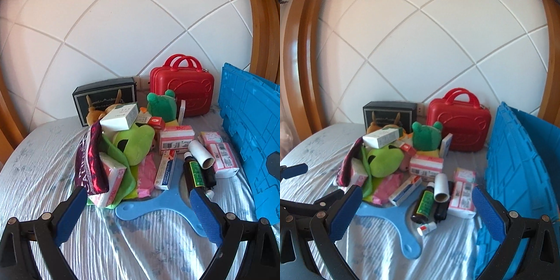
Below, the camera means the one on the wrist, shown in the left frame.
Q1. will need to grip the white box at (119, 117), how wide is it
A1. I'd estimate 10cm.

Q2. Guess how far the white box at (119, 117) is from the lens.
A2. Approximately 30cm.

